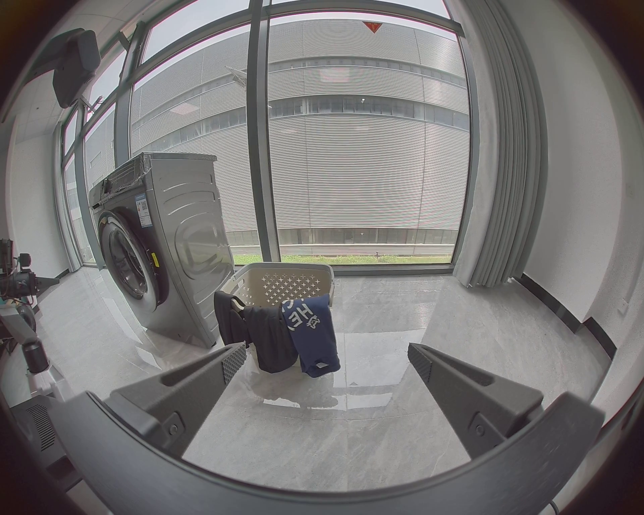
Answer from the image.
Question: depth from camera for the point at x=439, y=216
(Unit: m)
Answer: 1.143 m

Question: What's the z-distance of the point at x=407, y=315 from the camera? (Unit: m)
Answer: 0.874 m

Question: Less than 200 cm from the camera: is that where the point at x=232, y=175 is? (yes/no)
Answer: yes

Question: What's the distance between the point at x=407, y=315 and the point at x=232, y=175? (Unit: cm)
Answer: 141.9 cm

